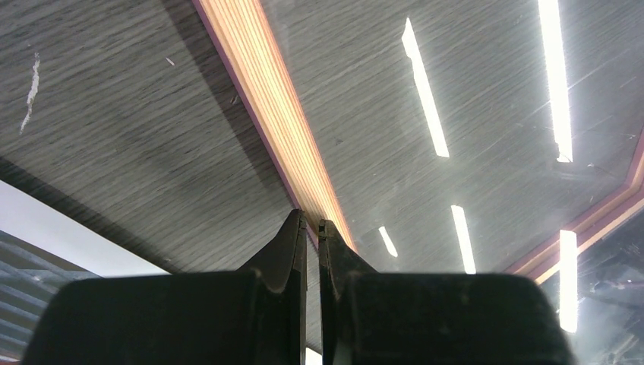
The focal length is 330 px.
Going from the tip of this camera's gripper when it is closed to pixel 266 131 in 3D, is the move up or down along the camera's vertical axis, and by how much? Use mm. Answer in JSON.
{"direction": "up", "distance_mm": 40}

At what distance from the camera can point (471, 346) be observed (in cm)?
3.0

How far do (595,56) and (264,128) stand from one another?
23.2 centimetres

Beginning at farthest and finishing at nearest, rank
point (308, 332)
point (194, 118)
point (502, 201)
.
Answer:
1. point (502, 201)
2. point (308, 332)
3. point (194, 118)

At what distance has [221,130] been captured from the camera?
0.434 ft

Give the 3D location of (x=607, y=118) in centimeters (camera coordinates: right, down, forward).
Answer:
(23.1, -5.3, 26.3)

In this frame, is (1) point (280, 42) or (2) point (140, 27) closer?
(2) point (140, 27)

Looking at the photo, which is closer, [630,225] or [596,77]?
[596,77]

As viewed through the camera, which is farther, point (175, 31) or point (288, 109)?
point (288, 109)

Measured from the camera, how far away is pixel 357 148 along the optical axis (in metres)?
0.167

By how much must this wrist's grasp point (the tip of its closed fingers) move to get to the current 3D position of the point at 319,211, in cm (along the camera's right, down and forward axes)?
(0.2, -0.5, 0.5)

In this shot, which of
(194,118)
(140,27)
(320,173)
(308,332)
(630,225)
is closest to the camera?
(140,27)

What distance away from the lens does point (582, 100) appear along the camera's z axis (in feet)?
0.776

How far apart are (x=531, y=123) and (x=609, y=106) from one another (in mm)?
92

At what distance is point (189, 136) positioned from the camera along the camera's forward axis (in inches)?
5.03

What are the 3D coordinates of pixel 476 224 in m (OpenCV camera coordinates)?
(0.118, 0.032, 0.249)

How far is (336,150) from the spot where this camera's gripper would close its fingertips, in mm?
38

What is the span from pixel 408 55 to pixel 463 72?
40 mm

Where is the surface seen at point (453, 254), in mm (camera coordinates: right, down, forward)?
(103, 55, 255)

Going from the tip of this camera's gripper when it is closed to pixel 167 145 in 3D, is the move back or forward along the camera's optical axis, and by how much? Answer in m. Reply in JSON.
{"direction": "back", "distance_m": 0.023}

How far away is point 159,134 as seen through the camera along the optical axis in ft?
0.403

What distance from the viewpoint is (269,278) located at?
7.7 cm

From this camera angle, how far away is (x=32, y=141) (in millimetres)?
107

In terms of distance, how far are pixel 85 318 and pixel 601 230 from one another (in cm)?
43.7

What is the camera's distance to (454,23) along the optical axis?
157 mm

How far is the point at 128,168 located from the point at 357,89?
3.97 inches

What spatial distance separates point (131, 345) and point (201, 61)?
0.109 m
